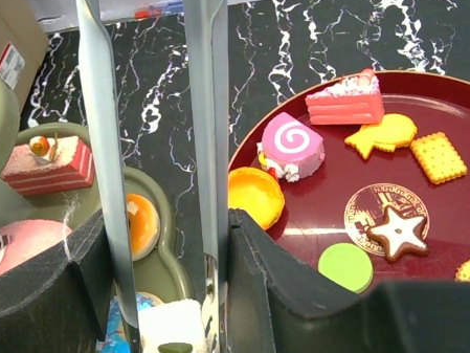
If a crop mistakenly cut the yellow cracker at (444, 168) out of the photo, which half was removed, right or left? Format: JSON
Answer: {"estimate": "right"}
Would moving the white block pastry at (170, 322) a bit to the right, as the camera sees it, bring it sideways closer to the yellow cracker at (444, 168)? Format: JSON
Answer: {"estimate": "yes"}
To check whether a tray fits between them, you run a ruler from the pink cake slice at (290, 145) toward the white block pastry at (170, 322). Which way in the picture does it point, right or left? Format: JSON
Answer: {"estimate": "left"}
If someone denied that the white block pastry at (170, 322) is nearer the camera than the pink cake slice at (290, 145), would they be wrong or right? Format: JSON
Answer: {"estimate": "wrong"}
If this photo were flipped horizontally, which side would the red plate at (336, 199) be on, right or left? Format: JSON
Answer: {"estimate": "left"}
